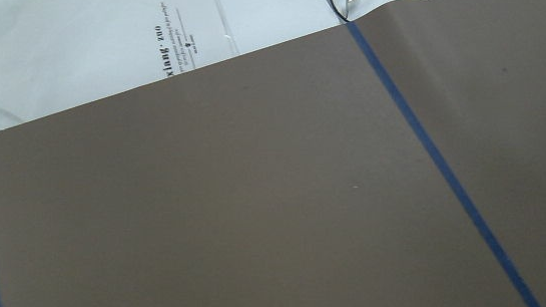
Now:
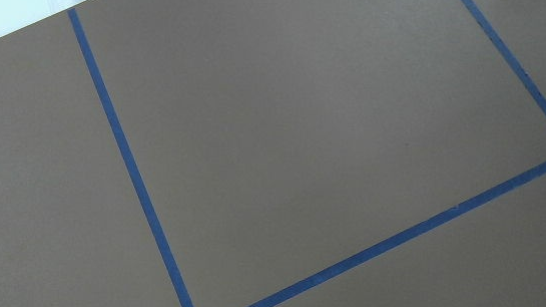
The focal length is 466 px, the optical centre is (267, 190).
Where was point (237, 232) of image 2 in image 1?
out of view
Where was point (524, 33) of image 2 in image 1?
out of view
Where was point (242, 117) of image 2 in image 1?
[235, 288]
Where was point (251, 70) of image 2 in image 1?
[247, 227]
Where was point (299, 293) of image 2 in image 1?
out of view
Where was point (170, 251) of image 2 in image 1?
out of view
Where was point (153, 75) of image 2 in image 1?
[129, 228]
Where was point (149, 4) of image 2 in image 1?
[130, 138]
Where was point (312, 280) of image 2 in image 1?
out of view
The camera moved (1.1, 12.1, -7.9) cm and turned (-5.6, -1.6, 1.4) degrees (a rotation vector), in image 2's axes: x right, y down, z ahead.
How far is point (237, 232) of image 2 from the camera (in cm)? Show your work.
In image 1: out of view, so can't triangulate
Depth by eye ~ 45.0 cm
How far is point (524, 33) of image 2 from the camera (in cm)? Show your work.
In image 1: out of view, so can't triangulate
Depth by eye ~ 49.4 cm
